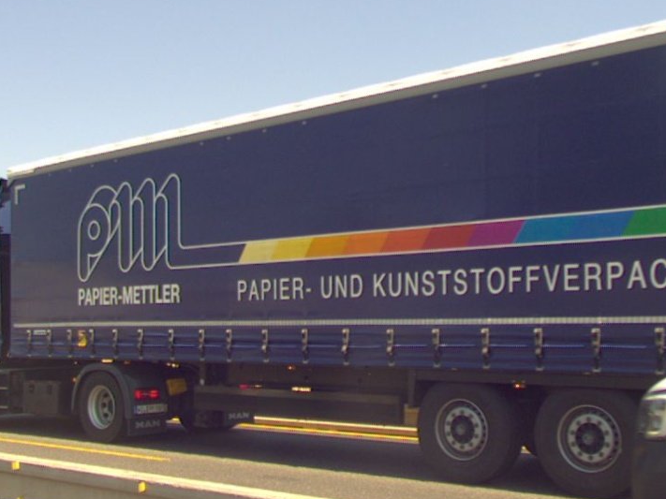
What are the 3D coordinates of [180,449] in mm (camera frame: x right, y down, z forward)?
(-2060, 2602, 12282)

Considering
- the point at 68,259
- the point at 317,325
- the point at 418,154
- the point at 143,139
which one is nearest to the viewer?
the point at 418,154

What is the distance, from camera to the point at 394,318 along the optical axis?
9654mm

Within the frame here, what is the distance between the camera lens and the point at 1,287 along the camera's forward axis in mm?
14309

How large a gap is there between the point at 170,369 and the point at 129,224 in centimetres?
196

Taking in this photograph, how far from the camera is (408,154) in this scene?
9628 millimetres

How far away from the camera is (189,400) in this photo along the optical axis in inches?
466

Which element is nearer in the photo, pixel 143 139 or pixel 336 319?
pixel 336 319

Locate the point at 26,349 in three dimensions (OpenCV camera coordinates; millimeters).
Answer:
(-4642, 1467, 13843)

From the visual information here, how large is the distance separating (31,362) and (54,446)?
5.94ft

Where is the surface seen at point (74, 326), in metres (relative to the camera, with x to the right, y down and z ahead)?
(-3.68, 1.05, 13.04)

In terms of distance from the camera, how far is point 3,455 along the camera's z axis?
11.5 meters

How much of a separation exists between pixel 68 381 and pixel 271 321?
441cm

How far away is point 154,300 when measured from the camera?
12.0 metres

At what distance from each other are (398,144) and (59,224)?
234 inches

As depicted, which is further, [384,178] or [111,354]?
[111,354]

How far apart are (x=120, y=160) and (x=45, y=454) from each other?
3.89 metres

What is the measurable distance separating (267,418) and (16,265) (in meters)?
4.55

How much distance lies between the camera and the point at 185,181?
1173cm

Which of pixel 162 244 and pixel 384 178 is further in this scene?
pixel 162 244

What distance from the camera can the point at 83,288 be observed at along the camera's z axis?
12940mm

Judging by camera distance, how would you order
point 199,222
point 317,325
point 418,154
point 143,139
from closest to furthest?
point 418,154
point 317,325
point 199,222
point 143,139

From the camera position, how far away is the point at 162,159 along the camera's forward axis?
1204cm
